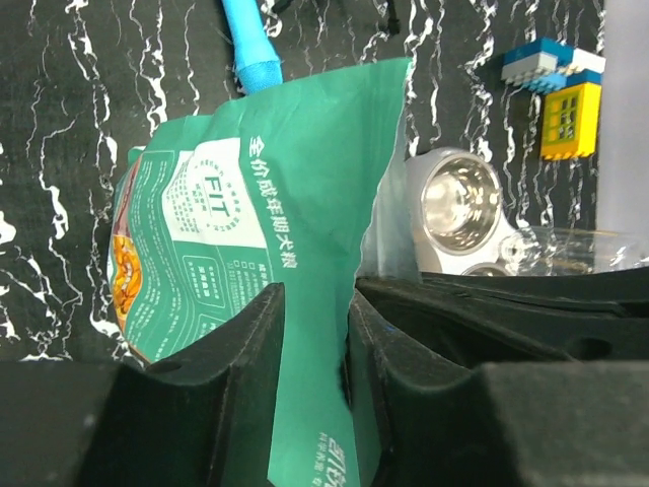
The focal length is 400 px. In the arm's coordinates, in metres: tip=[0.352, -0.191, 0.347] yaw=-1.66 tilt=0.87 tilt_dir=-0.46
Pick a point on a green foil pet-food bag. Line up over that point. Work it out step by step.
Green foil pet-food bag: at (241, 198)
Going straight down, the gripper lands at: (299, 289)
Error right in the picture ~ -0.017 m
Error up in the picture ~ 0.037 m
Picture right, in the arm's axes = (cos(yaw), sin(yaw)) = (cos(-1.66), sin(-1.66)) = (-0.089, -0.996)
Picture up, in the arm's axes = (-sin(yaw), cos(yaw)) = (0.996, -0.089)
Move = error right * picture right + error up * picture up = -0.017 * (-0.089, -0.996) + 0.037 * (0.996, -0.089) = (0.038, 0.014) m
New position = tip + move = (0.352, -0.191) + (0.038, 0.014) = (0.390, -0.177) m
Distance to move = sqrt(0.038**2 + 0.014**2) = 0.040 m
Lined up before moving (within 0.02 m)? 0.040 >= 0.02, so no
